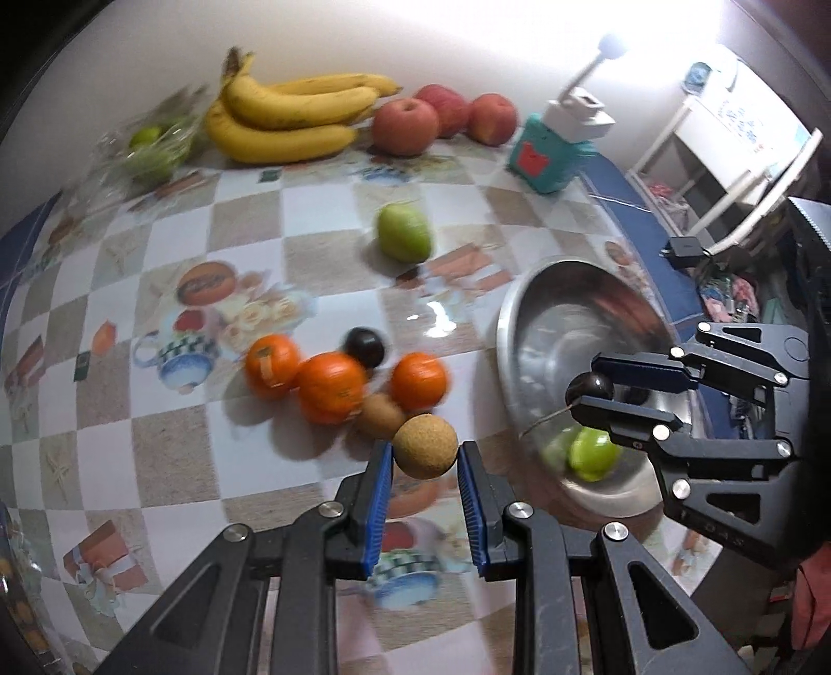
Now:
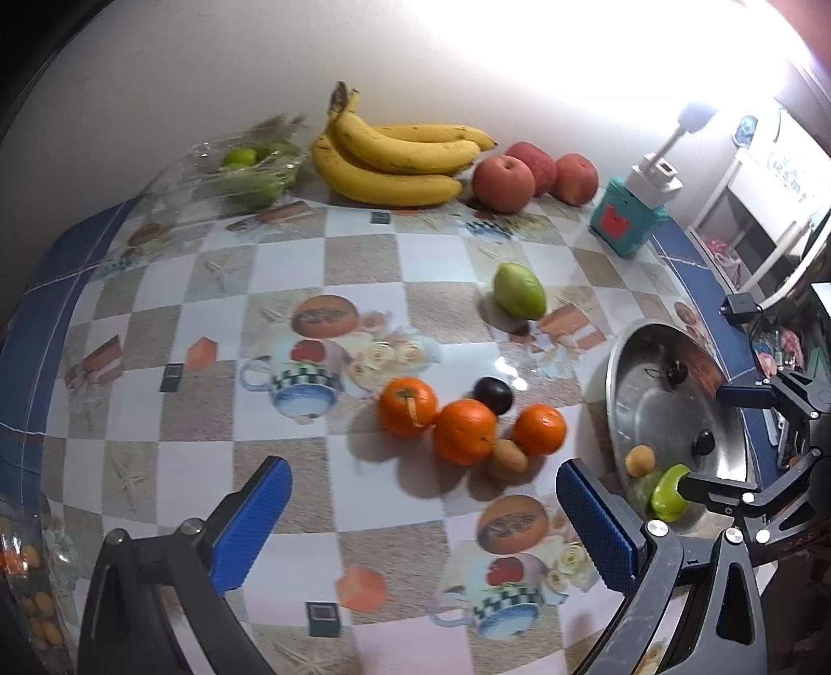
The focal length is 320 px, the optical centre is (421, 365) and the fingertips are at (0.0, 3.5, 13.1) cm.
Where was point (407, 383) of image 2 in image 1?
[269, 341]
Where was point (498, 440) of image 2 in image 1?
[370, 394]
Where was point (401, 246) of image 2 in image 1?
[286, 201]
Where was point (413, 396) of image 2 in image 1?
[271, 354]
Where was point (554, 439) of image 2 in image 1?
[431, 390]
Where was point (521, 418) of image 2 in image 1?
[396, 369]
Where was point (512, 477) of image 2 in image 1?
[387, 435]
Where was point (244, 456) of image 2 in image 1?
[140, 433]
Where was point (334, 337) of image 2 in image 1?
[214, 302]
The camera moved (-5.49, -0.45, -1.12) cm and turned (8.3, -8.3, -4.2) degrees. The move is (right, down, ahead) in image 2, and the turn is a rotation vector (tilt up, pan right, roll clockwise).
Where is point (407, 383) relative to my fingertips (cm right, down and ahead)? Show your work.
In image 1: (269, 341)
Lens distortion: too large to triangulate
Estimated depth: about 19.1 cm
Right of the camera = (x - centre x) * depth / focal length = (407 - 421) * 19.1 / 320 = -0.8 cm
Down from the camera = (y - centre y) * depth / focal length = (383 - 365) * 19.1 / 320 = 1.1 cm
From the fingertips = (right, down, depth) - fingertips = (-0.8, 1.1, 19.1) - (0.0, 3.5, 13.1) = (-0.8, -2.4, 6.0) cm
Would closing now pinch that exact spot? no
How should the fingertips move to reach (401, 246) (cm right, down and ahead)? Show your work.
In image 1: (286, 201)
Lens distortion: too large to triangulate
Estimated depth: about 28.3 cm
Right of the camera: about -1.8 cm
Down from the camera: about -11.1 cm
From the fingertips = (right, down, depth) - fingertips = (-1.8, -11.1, 28.3) - (0.0, 3.5, 13.1) = (-1.8, -14.6, 15.2) cm
Would closing now pinch that exact spot? no
